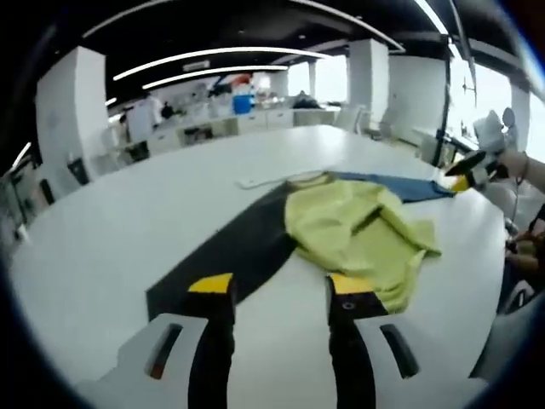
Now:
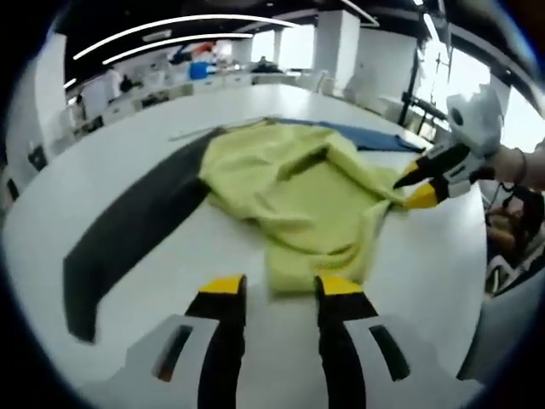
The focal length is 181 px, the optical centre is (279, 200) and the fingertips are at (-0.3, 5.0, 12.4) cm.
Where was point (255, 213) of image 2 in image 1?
[339, 266]
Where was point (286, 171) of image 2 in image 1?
[353, 229]
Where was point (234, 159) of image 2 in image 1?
[315, 220]
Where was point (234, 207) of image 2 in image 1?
[323, 261]
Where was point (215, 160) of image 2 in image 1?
[297, 218]
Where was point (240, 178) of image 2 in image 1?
[323, 237]
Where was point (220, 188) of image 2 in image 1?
[310, 245]
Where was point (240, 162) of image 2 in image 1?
[320, 222]
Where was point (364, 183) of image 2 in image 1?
[408, 237]
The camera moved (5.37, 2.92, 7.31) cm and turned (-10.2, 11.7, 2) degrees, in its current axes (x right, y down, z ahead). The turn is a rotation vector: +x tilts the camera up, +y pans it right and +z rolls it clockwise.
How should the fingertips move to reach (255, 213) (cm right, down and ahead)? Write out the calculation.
In image 1: (339, 266)
Lens distortion: too large to triangulate
Depth by eye ≈ 15.7 cm
Right of the camera = (x − centre x) × depth / focal length = (255 − 279) × 15.7 / 181 = -2.1 cm
Down from the camera = (y − centre y) × depth / focal length = (213 − 200) × 15.7 / 181 = 1.1 cm
Offset = (right, down, depth) − fingertips = (-2.1, 1.1, 15.7) − (-0.3, 5.0, 12.4) = (-1.8, -3.9, 3.3) cm
Would closing now pinch that exact spot? no
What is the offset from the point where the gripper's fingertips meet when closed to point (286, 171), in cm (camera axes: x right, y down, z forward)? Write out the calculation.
In image 1: (353, 229)
Lens distortion: too large to triangulate
Depth by eye ≈ 22.1 cm
Right of the camera = (x − centre x) × depth / focal length = (286 − 279) × 22.1 / 181 = 0.9 cm
Down from the camera = (y − centre y) × depth / focal length = (171 − 200) × 22.1 / 181 = -3.5 cm
Offset = (right, down, depth) − fingertips = (0.9, -3.5, 22.1) − (-0.3, 5.0, 12.4) = (1.2, -8.5, 9.7) cm
Would closing now pinch that exact spot? no
